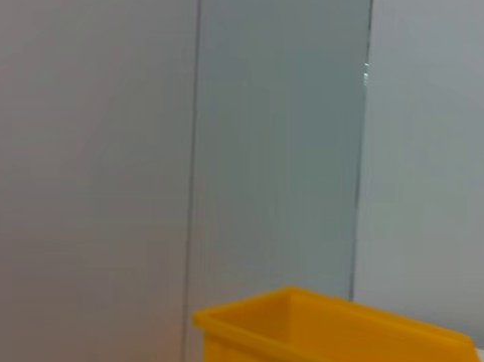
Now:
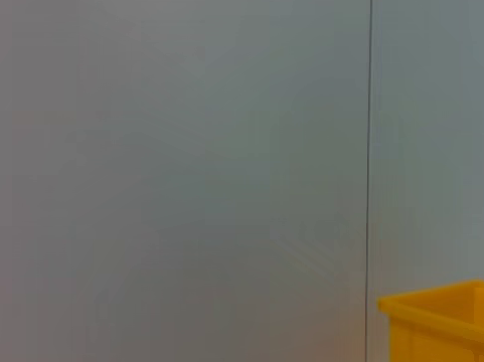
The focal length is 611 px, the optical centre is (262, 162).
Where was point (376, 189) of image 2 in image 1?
[202, 195]
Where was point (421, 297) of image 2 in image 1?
[238, 308]
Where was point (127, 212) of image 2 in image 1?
out of view
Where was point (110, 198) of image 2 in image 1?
out of view
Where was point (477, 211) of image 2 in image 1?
[301, 212]
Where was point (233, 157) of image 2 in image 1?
[39, 164]
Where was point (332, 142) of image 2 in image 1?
[156, 146]
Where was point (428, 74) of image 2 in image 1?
[260, 78]
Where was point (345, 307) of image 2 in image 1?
[163, 317]
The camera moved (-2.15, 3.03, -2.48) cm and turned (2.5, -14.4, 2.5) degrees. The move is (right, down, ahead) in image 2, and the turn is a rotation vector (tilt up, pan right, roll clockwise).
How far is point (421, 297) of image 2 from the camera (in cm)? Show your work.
Match in image 1: (238, 308)
Lens distortion: small
Without the rotation = (238, 308) rotated by (-2.5, 14.4, -2.5) degrees = (401, 338)
Shift in y = 338 - 297 = 41 px
Pixels from centre = 338 - 162 = 176 px
Depth = (focal length × move down - pixels from centre × move ahead) / shift = (611 × 3.03 - 176 × (-2.48)) / 41 = (1851.33 - (-436.48)) / 41 = 2287.81 / 41 = 55.8 cm
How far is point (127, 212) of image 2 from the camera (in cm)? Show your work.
Match in image 1: out of view, so can't triangulate
Depth ≈ 44.2 cm
